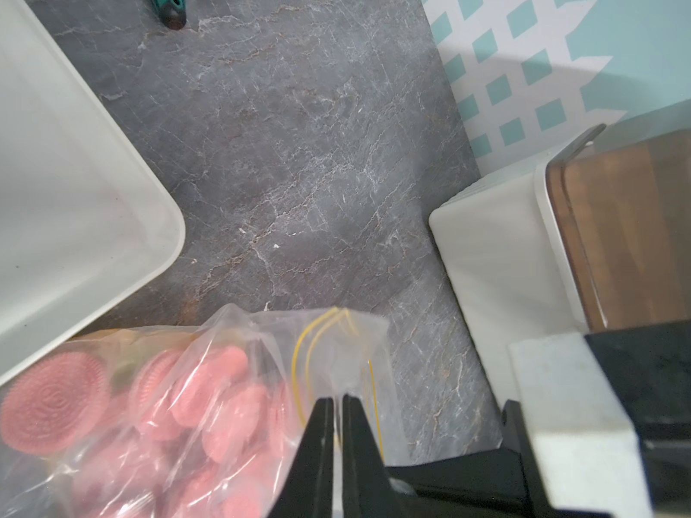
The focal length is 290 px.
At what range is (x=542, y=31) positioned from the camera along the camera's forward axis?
0.371m

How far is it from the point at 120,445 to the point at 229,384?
57 millimetres

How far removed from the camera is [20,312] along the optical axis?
0.147 meters

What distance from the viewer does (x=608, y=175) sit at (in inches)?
8.62

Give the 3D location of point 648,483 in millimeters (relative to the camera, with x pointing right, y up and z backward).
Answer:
(67, -47, -68)

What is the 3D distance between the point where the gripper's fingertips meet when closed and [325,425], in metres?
0.016

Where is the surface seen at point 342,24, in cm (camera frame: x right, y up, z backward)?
(-0.4, 24.1, -31.1)

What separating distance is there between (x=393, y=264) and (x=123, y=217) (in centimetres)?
23.8

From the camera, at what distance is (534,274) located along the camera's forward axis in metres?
0.275

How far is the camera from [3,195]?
5.78 inches

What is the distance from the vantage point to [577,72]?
1.189 feet

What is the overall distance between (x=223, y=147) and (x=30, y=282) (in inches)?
5.50

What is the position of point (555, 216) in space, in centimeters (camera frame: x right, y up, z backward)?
(17.0, 3.3, -24.2)

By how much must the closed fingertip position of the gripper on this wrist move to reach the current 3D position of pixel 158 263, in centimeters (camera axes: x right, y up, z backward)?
(-11.4, 4.6, -8.1)

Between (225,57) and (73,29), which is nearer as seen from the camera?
(73,29)

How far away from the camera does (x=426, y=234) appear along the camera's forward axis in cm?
35.4

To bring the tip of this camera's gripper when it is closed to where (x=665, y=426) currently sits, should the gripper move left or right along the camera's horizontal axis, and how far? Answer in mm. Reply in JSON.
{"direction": "right", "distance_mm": 72}

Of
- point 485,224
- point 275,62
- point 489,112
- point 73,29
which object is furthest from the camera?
point 489,112

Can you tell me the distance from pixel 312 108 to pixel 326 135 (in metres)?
0.026

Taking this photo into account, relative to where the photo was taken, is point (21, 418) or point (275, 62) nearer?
point (21, 418)

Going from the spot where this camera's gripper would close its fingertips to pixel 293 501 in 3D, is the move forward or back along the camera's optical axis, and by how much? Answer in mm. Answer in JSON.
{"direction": "back", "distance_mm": 38}

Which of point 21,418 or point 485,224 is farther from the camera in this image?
point 485,224

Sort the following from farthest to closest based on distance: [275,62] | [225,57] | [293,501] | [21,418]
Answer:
[275,62] > [225,57] > [21,418] > [293,501]

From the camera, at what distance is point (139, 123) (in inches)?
7.47

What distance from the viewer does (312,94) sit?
0.278 meters

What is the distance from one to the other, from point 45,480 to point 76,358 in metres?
0.057

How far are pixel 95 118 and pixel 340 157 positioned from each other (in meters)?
0.191
